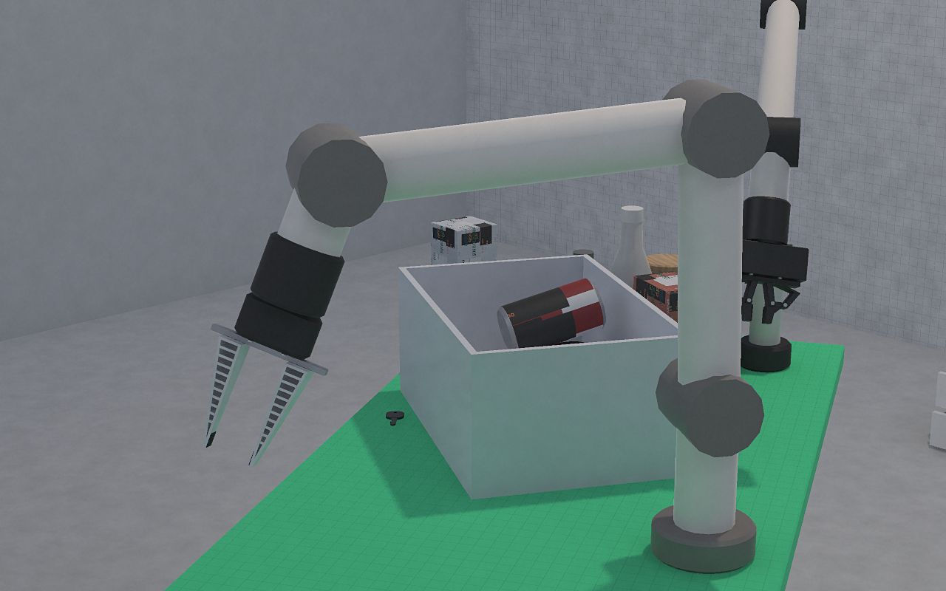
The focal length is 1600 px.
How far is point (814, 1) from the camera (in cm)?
448.5
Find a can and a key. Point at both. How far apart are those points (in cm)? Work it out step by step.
Can: at (552, 315), depth ≈ 194.8 cm
Key: at (395, 417), depth ≈ 202.9 cm
Gap in the image plane ≈ 23.5 cm
Depth gap = 202.9 − 194.8 = 8.1 cm
Straight-line distance = √(gap in the image plane² + depth gap²) = √(23.5² + 8.1²) = 24.9 cm
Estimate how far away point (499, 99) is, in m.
5.464
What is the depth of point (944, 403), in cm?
366.6
